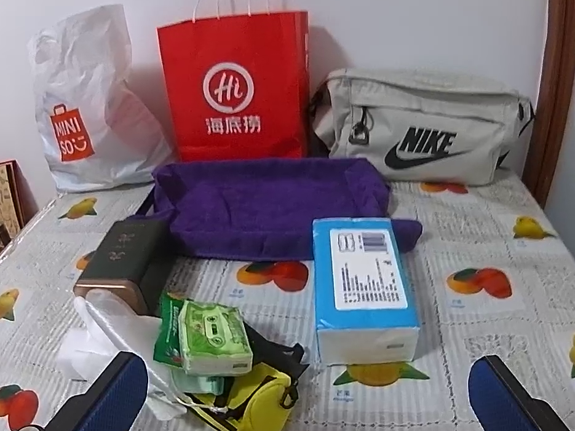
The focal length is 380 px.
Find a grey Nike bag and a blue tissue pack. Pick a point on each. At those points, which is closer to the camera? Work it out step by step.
Grey Nike bag: at (423, 126), depth ≈ 56.1 cm
Blue tissue pack: at (363, 286), depth ≈ 34.1 cm
Comparison: 34.1 < 56.1
Answer: blue tissue pack
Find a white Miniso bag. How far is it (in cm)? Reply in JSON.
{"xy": [88, 105], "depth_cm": 49.9}
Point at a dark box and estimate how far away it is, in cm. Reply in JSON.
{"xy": [125, 263], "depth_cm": 36.7}
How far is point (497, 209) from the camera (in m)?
0.55
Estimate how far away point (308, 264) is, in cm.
45.5
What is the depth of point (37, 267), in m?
0.46
